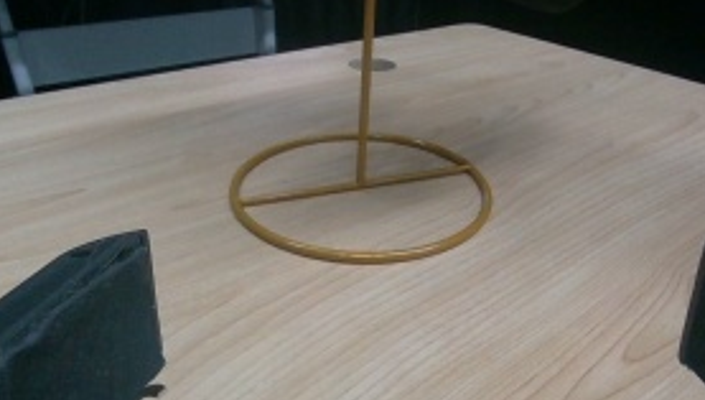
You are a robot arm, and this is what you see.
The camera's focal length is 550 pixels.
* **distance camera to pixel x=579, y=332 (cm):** 24
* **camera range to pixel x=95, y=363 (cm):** 7
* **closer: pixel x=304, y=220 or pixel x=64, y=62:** pixel x=304, y=220
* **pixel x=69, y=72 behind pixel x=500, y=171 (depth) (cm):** 127
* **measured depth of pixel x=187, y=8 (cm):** 203
